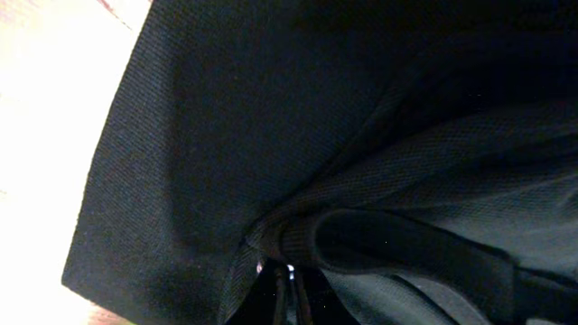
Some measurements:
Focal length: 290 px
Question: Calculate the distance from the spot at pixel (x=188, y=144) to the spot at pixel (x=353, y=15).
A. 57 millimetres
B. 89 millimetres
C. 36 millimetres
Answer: A. 57 millimetres

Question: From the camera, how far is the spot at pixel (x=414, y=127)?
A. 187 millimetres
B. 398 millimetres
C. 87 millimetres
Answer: C. 87 millimetres

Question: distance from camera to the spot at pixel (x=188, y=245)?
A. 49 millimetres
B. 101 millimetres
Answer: B. 101 millimetres

